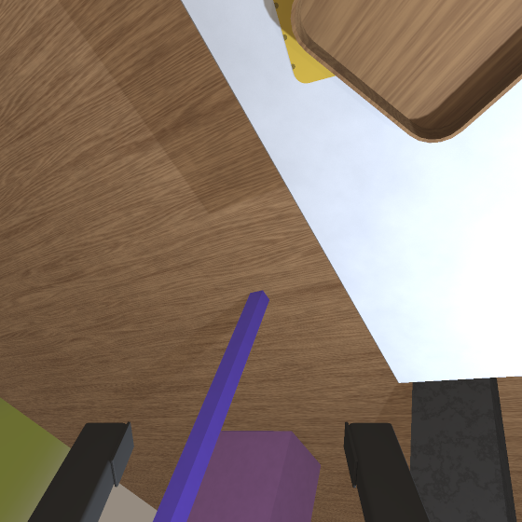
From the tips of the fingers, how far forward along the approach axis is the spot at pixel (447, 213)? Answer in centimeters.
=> 28.8 cm.
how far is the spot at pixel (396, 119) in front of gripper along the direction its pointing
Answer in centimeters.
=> 24.7 cm.
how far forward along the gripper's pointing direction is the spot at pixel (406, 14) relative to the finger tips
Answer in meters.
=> 0.239 m.
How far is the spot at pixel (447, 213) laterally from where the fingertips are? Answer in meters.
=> Right by 0.177 m.
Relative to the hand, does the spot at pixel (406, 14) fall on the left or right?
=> Right.
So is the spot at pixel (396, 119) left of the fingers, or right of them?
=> Right.
